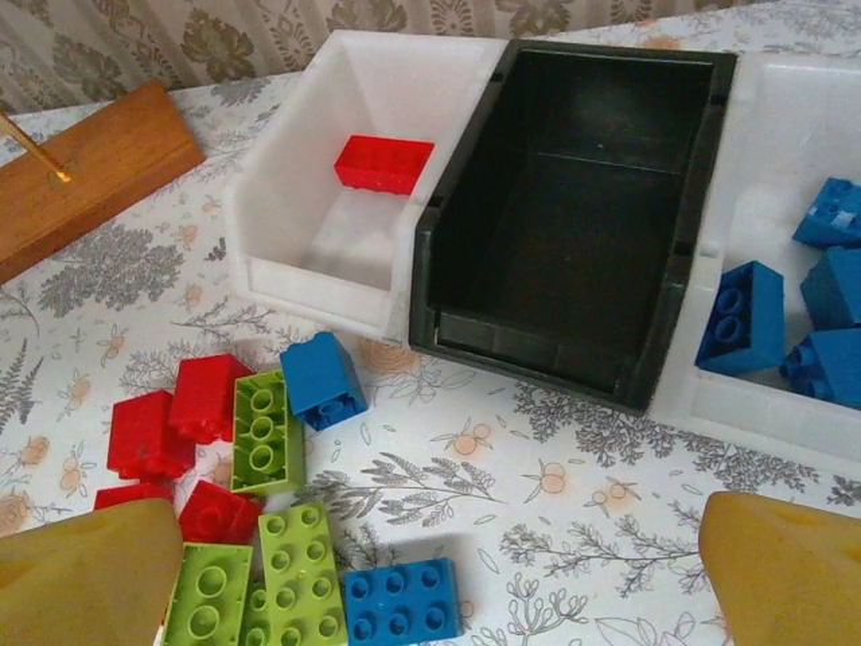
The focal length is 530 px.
(1) Suppose a light puff of air blows the red lego seen at 202,413 slightly toward the camera's right. Do the red lego seen at 202,413 and the blue brick seen at 398,604 end up further apart or closer together? Return JSON.
Solution: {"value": "closer together"}
(2) If you cut the photo vertically between the blue brick seen at 398,604 and the red lego seen at 202,413, would the red lego seen at 202,413 be on the right-hand piece? Return JSON.
Solution: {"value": "no"}
(3) Which of the gripper's sides, right or left, faces away from the lime green lego seen at 303,592 from the wrist camera's view? Return JSON.
Solution: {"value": "right"}
